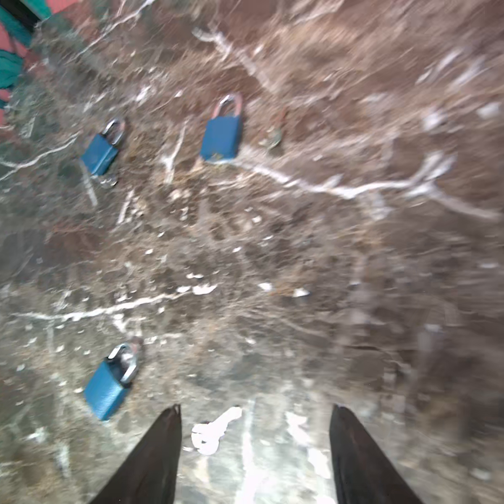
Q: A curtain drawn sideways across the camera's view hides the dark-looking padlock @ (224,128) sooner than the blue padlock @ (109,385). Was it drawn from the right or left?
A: Right.
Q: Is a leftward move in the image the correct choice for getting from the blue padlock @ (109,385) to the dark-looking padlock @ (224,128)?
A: No.
